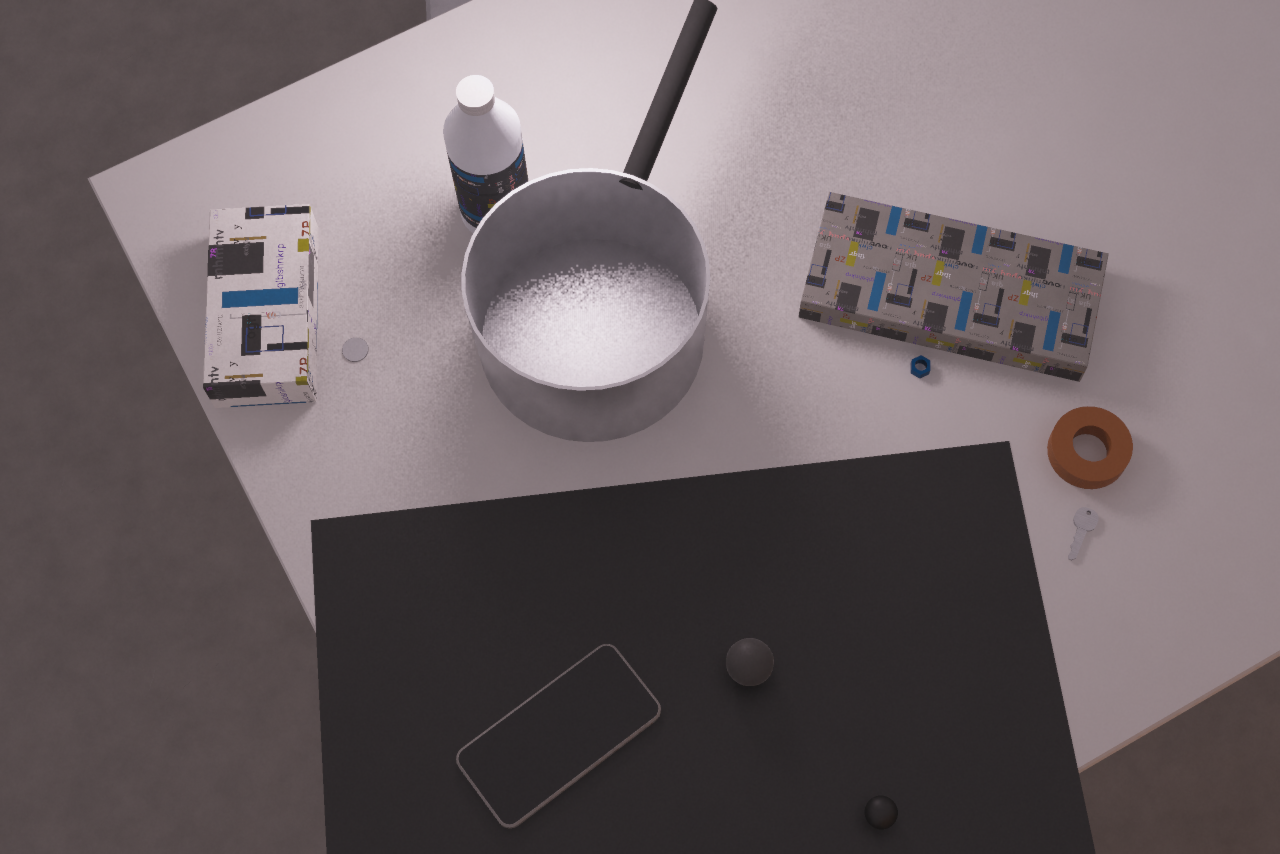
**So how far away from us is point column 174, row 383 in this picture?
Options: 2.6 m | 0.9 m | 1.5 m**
2.6 m

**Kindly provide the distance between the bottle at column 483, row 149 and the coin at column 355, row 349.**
0.2 m

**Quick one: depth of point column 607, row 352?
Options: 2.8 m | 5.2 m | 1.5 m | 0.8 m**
1.5 m

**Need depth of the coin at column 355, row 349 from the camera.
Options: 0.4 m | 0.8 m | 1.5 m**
1.5 m

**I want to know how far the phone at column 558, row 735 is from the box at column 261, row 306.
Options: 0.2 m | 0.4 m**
0.4 m

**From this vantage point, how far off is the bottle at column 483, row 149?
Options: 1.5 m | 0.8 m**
1.5 m

